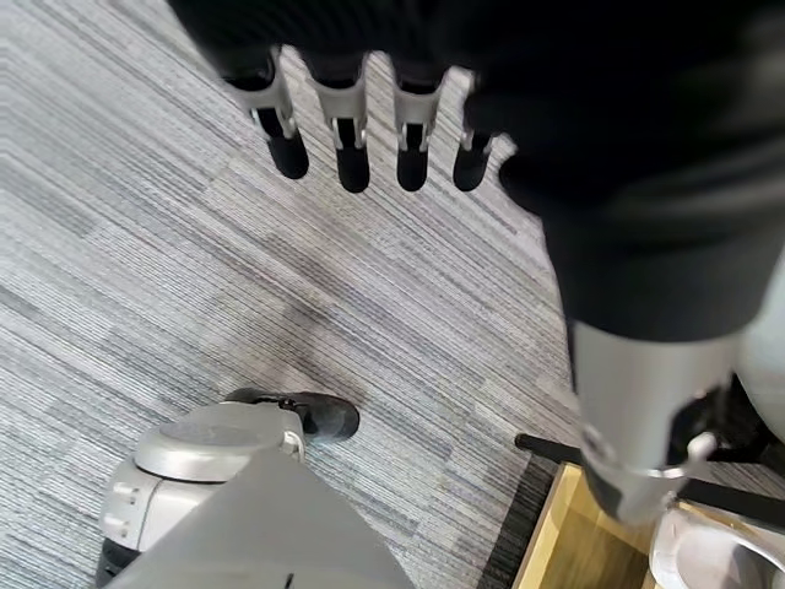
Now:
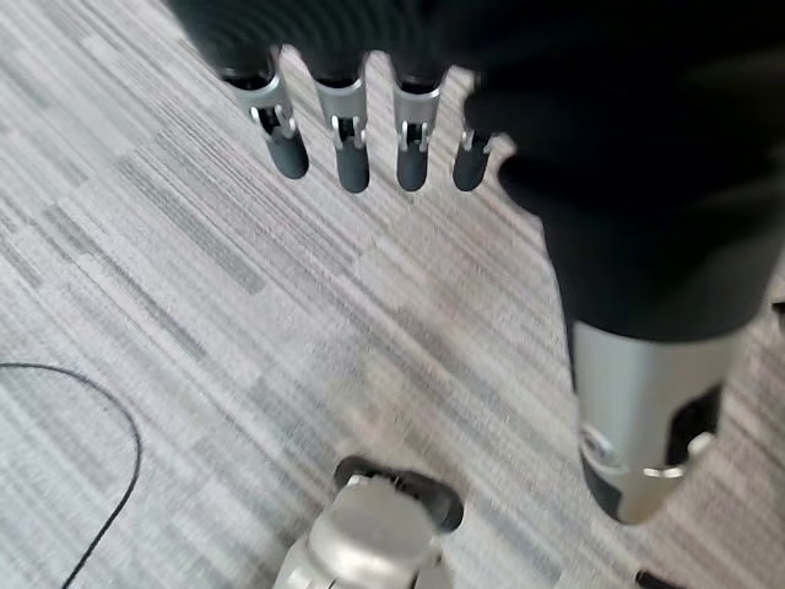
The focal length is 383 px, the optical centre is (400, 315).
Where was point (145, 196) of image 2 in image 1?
out of view
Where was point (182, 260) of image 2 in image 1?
out of view
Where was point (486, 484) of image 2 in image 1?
[379, 390]
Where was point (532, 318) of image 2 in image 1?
[410, 233]
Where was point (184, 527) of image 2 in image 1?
[57, 495]
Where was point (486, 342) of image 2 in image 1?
[364, 260]
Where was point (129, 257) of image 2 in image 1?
out of view
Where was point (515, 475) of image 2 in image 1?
[405, 379]
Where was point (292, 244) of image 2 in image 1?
[123, 173]
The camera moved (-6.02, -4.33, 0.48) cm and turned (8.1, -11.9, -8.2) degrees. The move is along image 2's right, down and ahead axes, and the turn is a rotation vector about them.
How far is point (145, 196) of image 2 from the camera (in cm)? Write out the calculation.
In image 1: out of view, so can't triangulate
Estimated depth: about 59.9 cm
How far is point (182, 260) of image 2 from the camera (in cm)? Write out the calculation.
In image 1: out of view, so can't triangulate
Estimated depth: about 58.3 cm
